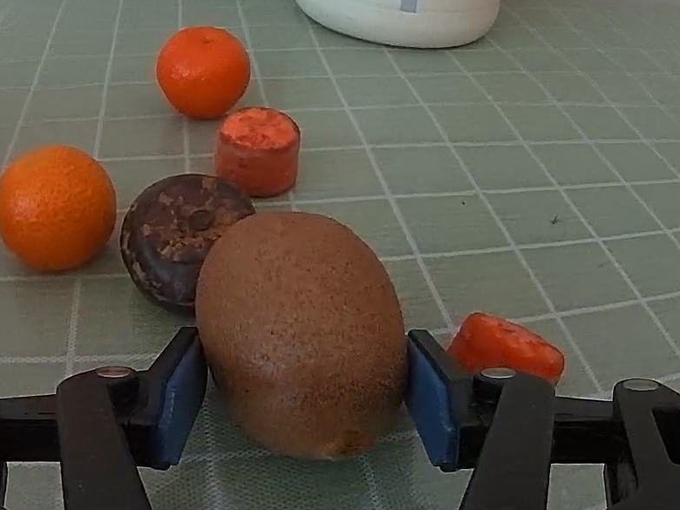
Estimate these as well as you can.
Q1. Before I pick it up, is the brown kiwi at [298, 315] wider than 0.07m?
A1. nope

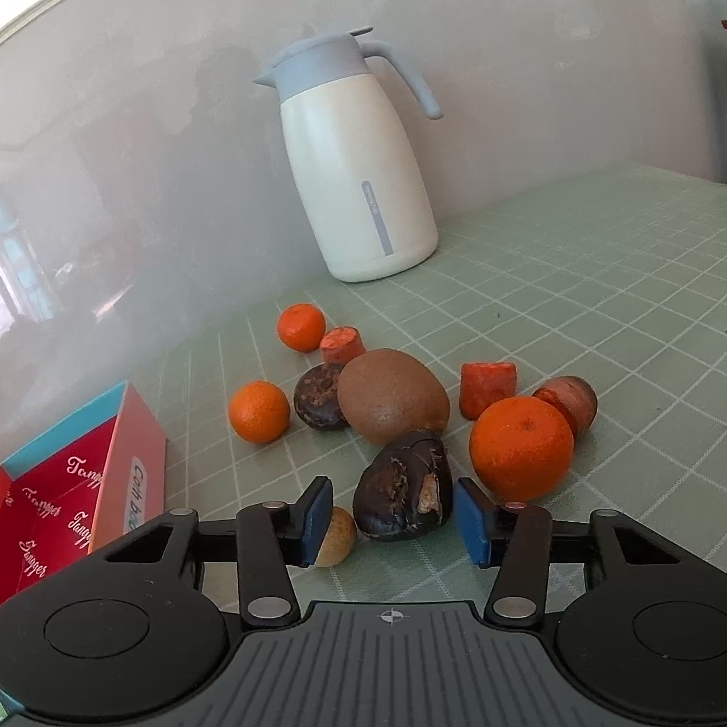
Q2. Before I pick it up, is the dark fruit at [403, 495] wider than 0.09m?
A2. nope

